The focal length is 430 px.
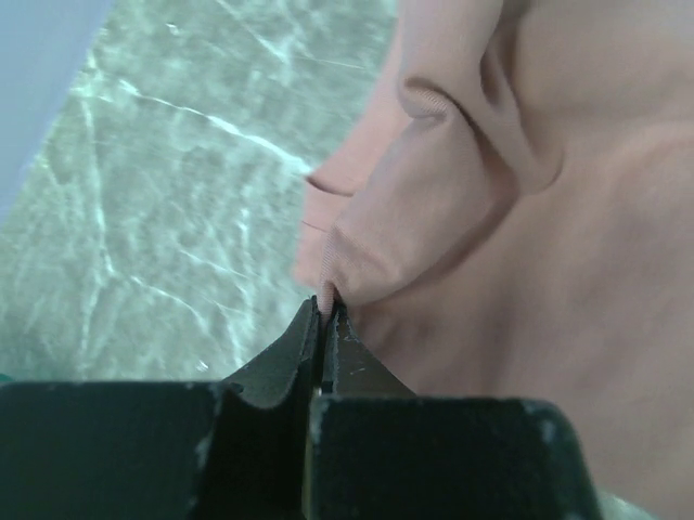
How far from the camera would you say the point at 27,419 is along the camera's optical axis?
0.106ft

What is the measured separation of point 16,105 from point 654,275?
0.466m

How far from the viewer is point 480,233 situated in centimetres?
18.8

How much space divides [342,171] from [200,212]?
0.112 m

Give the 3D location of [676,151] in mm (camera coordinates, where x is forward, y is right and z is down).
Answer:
(167, 131, -44)

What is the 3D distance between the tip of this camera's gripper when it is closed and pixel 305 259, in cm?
10.7

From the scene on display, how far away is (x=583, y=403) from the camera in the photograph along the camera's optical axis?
17.6cm

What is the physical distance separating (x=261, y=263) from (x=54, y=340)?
213mm

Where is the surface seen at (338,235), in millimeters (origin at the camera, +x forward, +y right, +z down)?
(137, -2, -9)

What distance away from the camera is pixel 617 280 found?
0.174 meters

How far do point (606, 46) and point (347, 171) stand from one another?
133mm

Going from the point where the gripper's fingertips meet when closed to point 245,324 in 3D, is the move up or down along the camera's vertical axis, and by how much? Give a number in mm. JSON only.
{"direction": "down", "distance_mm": 21}

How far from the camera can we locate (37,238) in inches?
14.60

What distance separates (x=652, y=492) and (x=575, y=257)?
9.7cm

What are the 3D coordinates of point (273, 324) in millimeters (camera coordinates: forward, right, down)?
(259, -44, 38)

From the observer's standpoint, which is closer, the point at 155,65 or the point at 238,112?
the point at 238,112

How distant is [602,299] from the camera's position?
17.6 cm

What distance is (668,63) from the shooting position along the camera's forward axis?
0.534 feet

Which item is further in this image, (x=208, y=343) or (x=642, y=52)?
(x=208, y=343)

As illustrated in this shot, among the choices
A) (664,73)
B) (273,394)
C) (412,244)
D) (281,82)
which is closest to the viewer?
(273,394)

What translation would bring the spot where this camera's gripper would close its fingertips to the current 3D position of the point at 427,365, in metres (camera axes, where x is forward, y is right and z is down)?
(0.043, 0.043, 0.029)

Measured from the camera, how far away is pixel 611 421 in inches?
6.73

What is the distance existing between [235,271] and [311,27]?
0.539ft

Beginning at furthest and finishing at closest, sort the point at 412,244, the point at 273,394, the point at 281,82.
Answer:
the point at 281,82 → the point at 412,244 → the point at 273,394

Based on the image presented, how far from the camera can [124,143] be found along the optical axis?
33.5 cm

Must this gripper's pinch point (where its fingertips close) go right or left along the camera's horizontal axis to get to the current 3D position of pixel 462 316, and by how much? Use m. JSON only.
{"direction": "right", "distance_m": 0.059}

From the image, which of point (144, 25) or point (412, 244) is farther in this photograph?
point (144, 25)
